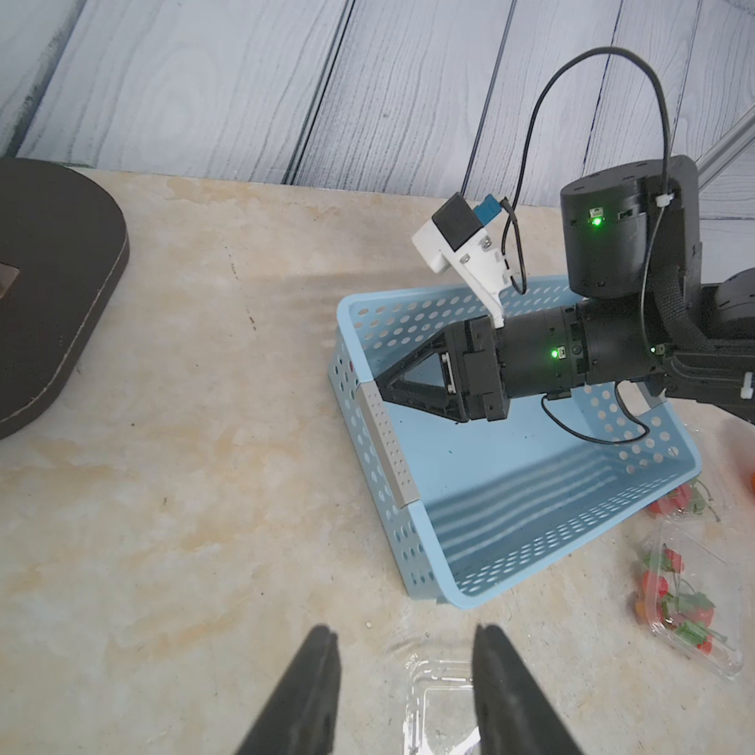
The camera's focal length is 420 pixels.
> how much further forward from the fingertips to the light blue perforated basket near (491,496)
22.7 cm or so.
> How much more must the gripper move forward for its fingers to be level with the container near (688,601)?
The container near (688,601) is 19.9 cm ahead.
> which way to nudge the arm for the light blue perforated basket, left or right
Confirmed: right.
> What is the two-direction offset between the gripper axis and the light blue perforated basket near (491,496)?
It's 8.9 cm to the right and 15.5 cm down.
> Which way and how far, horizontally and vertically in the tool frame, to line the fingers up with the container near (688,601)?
The in-plane displacement from the gripper axis to the container near (688,601) amounts to 27.3 cm to the right and 24.6 cm down.
